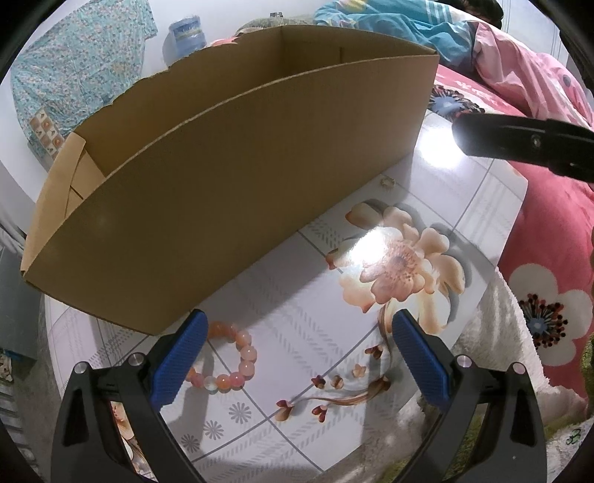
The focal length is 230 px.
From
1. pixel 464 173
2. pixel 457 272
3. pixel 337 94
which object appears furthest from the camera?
pixel 464 173

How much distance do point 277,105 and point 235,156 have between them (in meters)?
0.027

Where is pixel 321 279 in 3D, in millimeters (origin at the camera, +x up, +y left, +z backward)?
(-20, -16, -153)

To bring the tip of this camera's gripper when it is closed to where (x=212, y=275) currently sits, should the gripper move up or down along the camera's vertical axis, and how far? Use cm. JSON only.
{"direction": "up", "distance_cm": 1.9}

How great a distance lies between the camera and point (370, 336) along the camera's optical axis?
13.2 centimetres

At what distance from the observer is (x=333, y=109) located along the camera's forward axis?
0.095m

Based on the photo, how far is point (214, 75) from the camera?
206 millimetres

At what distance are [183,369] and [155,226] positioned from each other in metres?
0.062

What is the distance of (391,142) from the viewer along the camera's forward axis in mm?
160

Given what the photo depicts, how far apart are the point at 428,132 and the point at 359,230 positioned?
6.48 inches

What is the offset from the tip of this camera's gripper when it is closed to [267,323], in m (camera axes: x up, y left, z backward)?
(-0.012, 0.019, -0.011)

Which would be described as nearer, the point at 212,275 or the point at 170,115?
the point at 212,275

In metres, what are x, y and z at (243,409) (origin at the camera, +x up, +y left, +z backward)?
(-0.100, 0.034, -0.115)

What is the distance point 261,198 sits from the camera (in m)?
0.114

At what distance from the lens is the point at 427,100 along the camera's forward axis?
145 millimetres

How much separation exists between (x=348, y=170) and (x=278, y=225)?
62mm

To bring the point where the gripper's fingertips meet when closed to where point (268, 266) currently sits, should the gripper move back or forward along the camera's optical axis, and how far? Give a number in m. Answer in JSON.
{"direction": "forward", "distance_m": 0.030}

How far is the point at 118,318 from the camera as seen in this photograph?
99mm

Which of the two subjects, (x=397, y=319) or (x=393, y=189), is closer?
(x=397, y=319)

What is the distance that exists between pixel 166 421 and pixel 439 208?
0.279m

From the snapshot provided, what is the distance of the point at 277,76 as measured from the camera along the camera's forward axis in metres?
0.257

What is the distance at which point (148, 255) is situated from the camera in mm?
88

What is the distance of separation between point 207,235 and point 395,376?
0.136 meters

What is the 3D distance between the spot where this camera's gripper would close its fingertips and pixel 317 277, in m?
0.031

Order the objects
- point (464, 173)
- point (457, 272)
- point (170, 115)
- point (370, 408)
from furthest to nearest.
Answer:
point (170, 115), point (464, 173), point (457, 272), point (370, 408)

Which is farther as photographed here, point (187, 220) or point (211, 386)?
point (211, 386)

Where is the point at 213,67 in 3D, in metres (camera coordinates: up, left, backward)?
(0.222, 0.103, -0.196)
